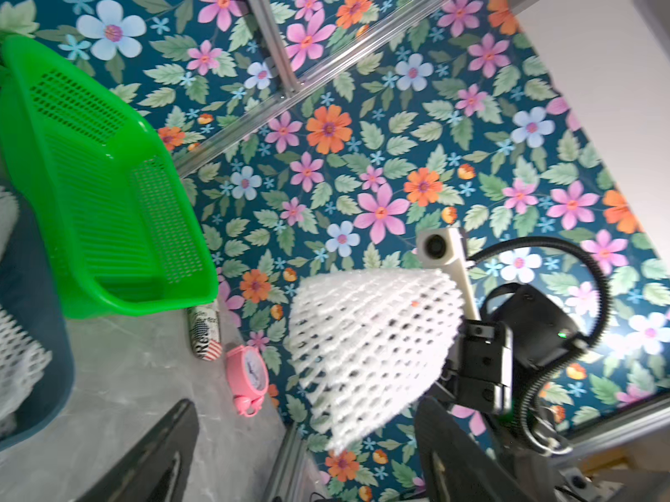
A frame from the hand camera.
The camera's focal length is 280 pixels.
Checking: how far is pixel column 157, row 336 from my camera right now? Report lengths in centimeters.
44.9
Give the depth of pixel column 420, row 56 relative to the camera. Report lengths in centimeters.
70.5
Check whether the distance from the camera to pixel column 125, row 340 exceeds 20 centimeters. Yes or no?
yes
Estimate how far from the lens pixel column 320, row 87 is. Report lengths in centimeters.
71.5
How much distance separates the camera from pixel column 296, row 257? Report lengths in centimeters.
75.1
